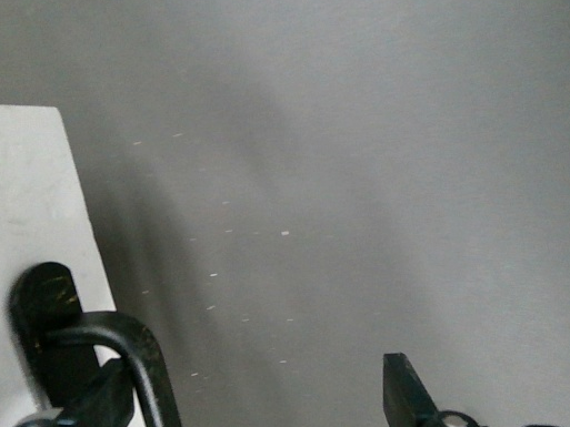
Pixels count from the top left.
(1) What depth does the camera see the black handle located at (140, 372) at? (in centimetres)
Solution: 14
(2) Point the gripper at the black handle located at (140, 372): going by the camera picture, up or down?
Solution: up
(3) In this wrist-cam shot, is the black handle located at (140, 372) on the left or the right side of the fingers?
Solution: left
